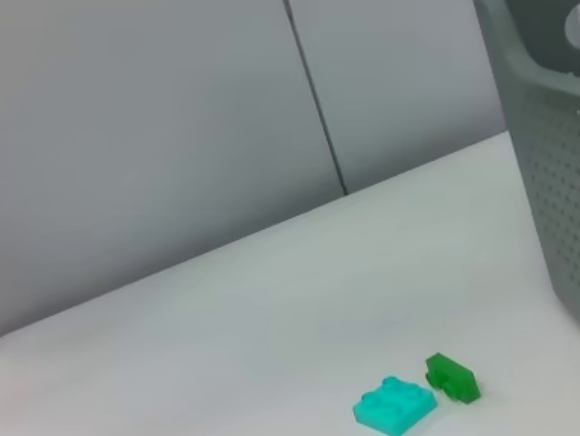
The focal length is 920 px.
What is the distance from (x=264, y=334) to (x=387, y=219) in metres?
0.177

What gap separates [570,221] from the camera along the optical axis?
1.502 feet

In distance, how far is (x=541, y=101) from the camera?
1.425 feet

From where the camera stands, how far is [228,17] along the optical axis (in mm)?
811

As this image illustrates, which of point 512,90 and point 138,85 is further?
point 138,85

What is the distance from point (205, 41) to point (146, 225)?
17.7cm

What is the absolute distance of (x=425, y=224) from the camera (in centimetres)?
72.5

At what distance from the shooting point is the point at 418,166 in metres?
0.857

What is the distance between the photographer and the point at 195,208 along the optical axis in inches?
33.62

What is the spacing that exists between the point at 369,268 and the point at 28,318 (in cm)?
33.9

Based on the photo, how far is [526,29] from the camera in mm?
524

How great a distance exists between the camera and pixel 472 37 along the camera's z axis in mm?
871

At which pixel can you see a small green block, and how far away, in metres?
(453, 377), 0.490 metres

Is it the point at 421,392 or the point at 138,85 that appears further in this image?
the point at 138,85

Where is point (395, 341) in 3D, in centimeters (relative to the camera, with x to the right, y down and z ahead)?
(6.5, 7.6, 57.2)

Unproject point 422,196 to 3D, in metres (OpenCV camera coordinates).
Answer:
(0.113, -0.018, 0.783)

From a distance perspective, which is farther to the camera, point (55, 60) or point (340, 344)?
point (55, 60)

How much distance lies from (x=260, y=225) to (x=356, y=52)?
0.186 m
